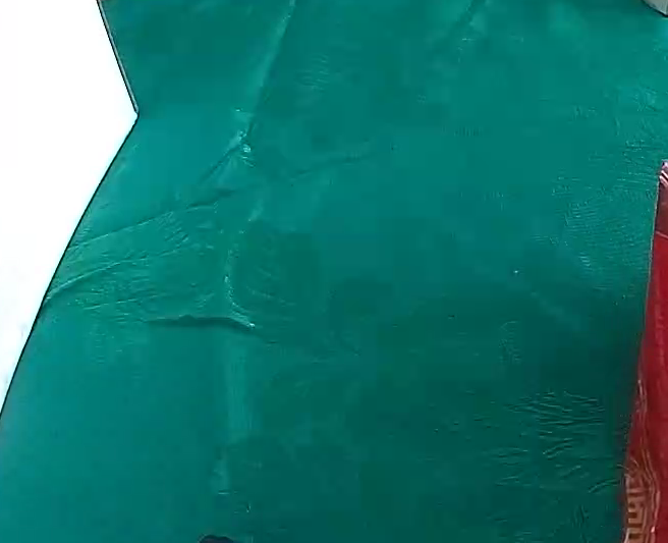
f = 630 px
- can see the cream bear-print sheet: no
- d(the green cloth seen at column 406, row 194, the spot at pixel column 259, row 64): 131 millimeters
